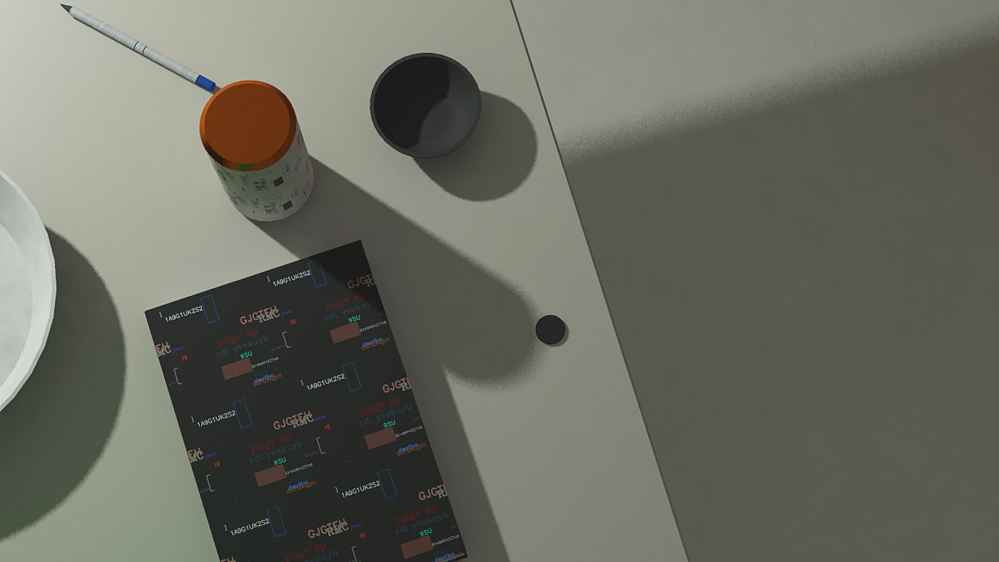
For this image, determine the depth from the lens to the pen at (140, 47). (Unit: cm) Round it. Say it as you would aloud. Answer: One hundred thirty-seven centimetres
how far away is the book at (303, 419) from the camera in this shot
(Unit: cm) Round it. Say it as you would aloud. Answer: One hundred twenty-seven centimetres
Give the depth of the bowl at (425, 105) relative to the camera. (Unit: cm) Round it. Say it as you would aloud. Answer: One hundred thirty-six centimetres
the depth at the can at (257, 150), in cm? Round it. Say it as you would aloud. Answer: One hundred twenty-three centimetres
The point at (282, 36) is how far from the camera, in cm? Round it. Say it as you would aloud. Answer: One hundred thirty-eight centimetres
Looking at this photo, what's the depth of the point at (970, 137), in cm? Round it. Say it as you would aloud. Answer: Two hundred twenty-three centimetres
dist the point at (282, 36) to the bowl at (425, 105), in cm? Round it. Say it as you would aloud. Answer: Twelve centimetres
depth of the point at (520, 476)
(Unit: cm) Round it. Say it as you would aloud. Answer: One hundred twenty-nine centimetres
